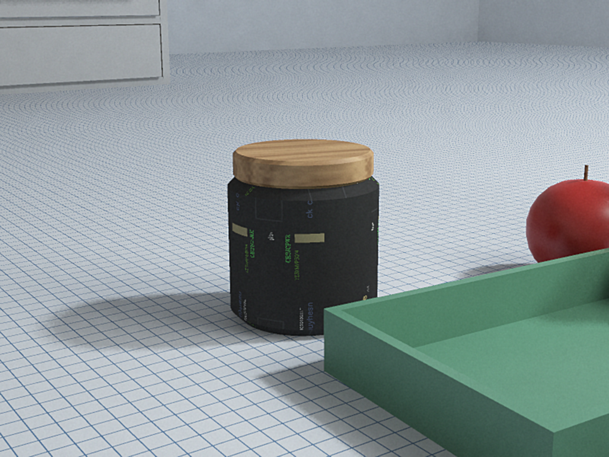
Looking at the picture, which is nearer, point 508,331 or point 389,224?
point 508,331

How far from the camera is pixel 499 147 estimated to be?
1.099 meters

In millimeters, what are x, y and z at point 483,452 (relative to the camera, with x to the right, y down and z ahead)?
(70, 87, 342)

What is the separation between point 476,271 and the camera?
1.965ft

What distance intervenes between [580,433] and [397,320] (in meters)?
0.147

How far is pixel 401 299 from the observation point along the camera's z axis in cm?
44.9

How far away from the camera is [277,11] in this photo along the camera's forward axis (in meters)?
3.255

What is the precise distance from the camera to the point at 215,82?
1985 mm

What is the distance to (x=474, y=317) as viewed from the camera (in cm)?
47.9

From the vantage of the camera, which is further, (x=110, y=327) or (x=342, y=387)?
(x=110, y=327)

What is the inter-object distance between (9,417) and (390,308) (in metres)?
0.188

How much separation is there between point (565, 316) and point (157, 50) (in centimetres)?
154.6

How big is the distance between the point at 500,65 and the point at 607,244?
1982 mm

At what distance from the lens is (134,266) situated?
61.3cm

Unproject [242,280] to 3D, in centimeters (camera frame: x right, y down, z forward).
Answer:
(-3.4, 2.9, 48.8)

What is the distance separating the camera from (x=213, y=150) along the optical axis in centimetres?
108.8

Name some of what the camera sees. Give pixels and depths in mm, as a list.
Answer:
- jar [301, 231]: 464 mm

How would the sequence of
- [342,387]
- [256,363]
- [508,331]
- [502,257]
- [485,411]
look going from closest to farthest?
1. [485,411]
2. [342,387]
3. [256,363]
4. [508,331]
5. [502,257]
